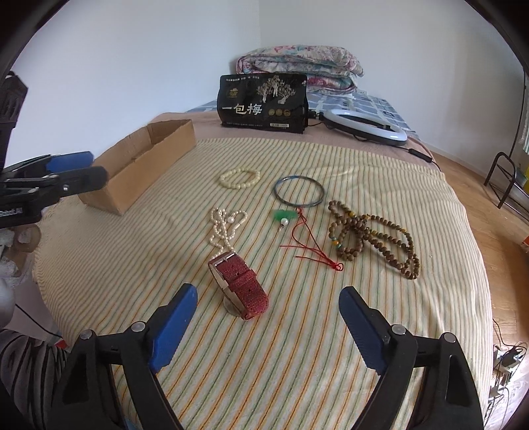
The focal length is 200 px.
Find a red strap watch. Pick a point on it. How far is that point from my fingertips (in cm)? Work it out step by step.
Where the fingertips would meet: pixel (267, 286), depth ≈ 12.9 cm
Red strap watch: pixel (234, 277), depth ≈ 13.5 cm
Forward = object depth − fingertip depth = 13.5 − 12.9 = 0.6 cm
Right of the fingertips ≈ -2.2 cm
Down from the fingertips ≈ -0.5 cm
Distance = √(forward² + right² + down²) = √(0.6² + (-2.2)² + (-0.5)²) = 2.3 cm
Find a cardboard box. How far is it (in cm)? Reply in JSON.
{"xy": [144, 155], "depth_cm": 27.3}
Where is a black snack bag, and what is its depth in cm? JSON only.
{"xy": [272, 102], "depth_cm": 41.9}
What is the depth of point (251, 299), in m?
0.133
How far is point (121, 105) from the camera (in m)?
0.488
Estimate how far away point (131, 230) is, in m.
0.243
